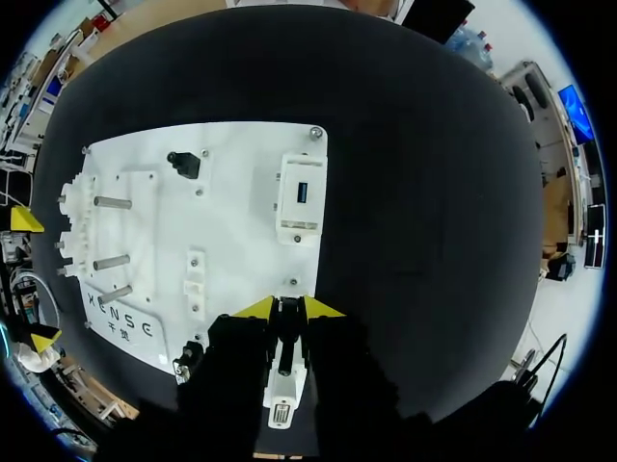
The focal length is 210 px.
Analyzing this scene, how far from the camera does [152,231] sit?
0.141 meters

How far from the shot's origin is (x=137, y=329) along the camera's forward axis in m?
0.142

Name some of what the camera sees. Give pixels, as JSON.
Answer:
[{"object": "short dark Ethernet cable plug", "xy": [286, 334]}]

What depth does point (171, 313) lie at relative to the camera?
145 mm

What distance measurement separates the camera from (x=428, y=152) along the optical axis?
0.497 ft

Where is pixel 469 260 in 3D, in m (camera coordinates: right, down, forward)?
(0.177, 0.036, 0.152)

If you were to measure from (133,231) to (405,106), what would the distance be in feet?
0.910

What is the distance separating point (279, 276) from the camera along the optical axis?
14.5 centimetres

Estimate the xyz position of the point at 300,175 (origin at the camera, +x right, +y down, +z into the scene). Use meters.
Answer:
(0.001, -0.031, 0.124)

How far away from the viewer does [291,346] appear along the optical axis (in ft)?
0.271

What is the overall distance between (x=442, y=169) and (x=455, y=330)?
17.5 centimetres

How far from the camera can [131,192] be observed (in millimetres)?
139

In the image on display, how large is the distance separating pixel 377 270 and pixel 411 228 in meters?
0.047

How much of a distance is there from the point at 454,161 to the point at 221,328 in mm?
228

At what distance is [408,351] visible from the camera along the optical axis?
15.5cm
